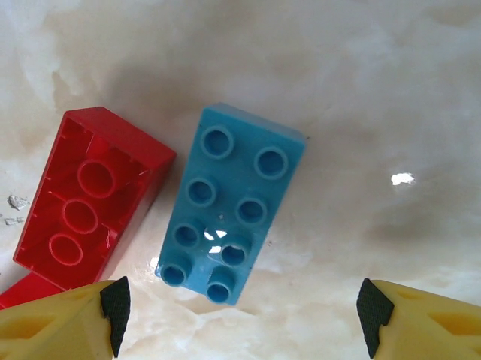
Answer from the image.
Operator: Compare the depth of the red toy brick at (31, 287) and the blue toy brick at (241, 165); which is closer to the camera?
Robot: the blue toy brick
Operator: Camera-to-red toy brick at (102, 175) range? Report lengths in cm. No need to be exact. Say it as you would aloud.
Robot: ten centimetres
